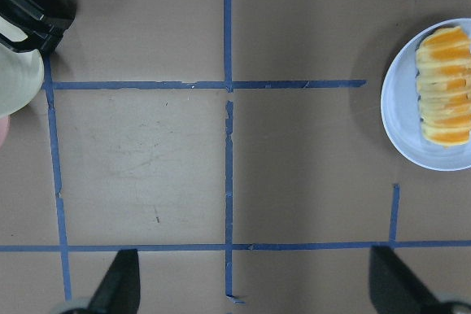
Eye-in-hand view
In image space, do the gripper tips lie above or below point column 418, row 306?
above

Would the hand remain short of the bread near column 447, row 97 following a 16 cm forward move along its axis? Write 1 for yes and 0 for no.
1

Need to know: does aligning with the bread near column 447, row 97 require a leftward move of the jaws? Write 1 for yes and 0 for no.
0

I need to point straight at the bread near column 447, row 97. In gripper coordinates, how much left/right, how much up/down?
26.6 cm to the right; 5.2 cm up

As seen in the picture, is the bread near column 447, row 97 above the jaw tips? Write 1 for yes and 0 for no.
1

